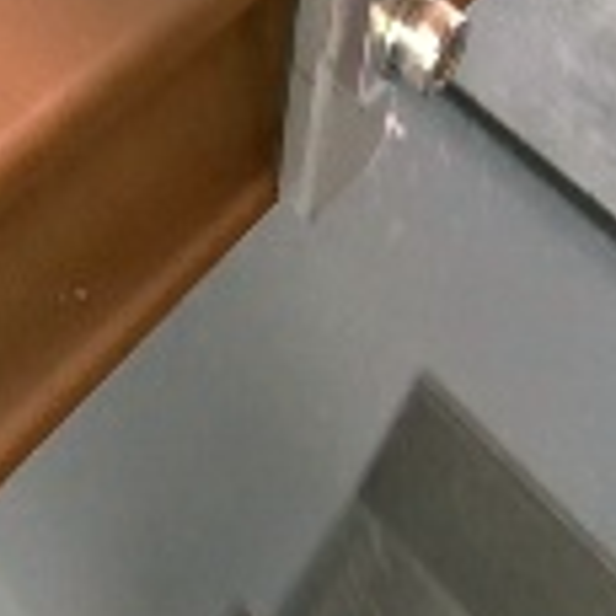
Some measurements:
Assess if pixel (x=447, y=200) is at a larger distance from the camera than pixel (x=2, y=543). Answer yes or no.
Answer:
yes
Is pixel (x=174, y=425) more in the foreground than pixel (x=452, y=211)? Answer yes or no.
Answer:
yes
If you measured straight from pixel (x=490, y=479) to pixel (x=174, y=425) with a ruler, what would you get?
Answer:
109 mm
Find the real distance, not the image one, between pixel (x=447, y=200) and pixel (x=195, y=591).
Answer:
168 mm
Let me check the distance from pixel (x=597, y=447) to pixel (x=2, y=543).
Answer:
217 mm
Report the depth difference of pixel (x=597, y=447) with respect to pixel (x=195, y=591).
Answer:
50 mm
What's the depth of pixel (x=490, y=479) in this frame?
Answer:
280 mm
